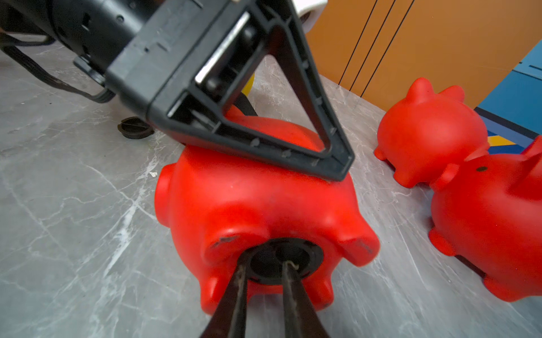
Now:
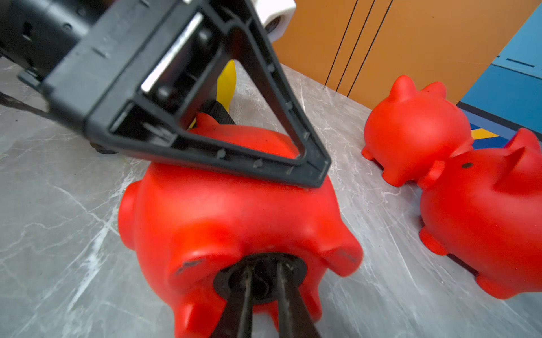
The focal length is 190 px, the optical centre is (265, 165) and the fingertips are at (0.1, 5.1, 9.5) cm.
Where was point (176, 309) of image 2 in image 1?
[202, 281]
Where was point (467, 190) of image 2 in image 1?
[480, 192]
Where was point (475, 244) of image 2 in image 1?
[484, 246]
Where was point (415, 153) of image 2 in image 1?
[429, 155]
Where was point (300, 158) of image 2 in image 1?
[325, 151]
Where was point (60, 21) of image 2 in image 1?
[114, 13]
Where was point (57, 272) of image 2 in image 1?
[93, 241]
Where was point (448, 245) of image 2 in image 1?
[457, 246]
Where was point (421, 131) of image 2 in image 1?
[437, 133]
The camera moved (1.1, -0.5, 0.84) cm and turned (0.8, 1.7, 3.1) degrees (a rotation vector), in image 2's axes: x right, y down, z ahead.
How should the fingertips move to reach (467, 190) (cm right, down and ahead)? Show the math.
Match in image 1: (480, 192)
Lens distortion: small
Corrected for the turn = (480, 192) rotated by (-0.8, -1.7, -3.1) degrees = (469, 183)
Shift in y = 183 − 190 = -7 px, too small to triangulate
Depth by eye ≈ 15.7 cm
Right of the camera = (x − centre x) × depth / focal length = (467 − 265) × 15.7 / 190 = 16.7 cm
Down from the camera = (y − centre y) × depth / focal length = (190 − 165) × 15.7 / 190 = 2.1 cm
From the fingertips = (right, down, depth) − fingertips = (16.7, 2.1, 15.7) − (0.1, 5.1, 9.5) = (16.6, -3.0, 6.2) cm
If I closed now, would that point be between the fingertips? no
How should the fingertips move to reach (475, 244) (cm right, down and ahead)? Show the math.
Match in image 1: (484, 246)
Lens distortion: small
Corrected for the turn = (484, 246) rotated by (-0.8, -1.7, -3.1) degrees = (476, 235)
Shift in y = 235 − 244 = -9 px, too small to triangulate
Depth by eye ≈ 15.5 cm
Right of the camera ≈ 17.2 cm
Down from the camera ≈ 6.1 cm
From the fingertips = (right, down, depth) − fingertips = (17.2, 6.1, 15.5) − (0.1, 5.1, 9.5) = (17.1, 1.0, 6.0) cm
If I closed now, would that point be between the fingertips? no
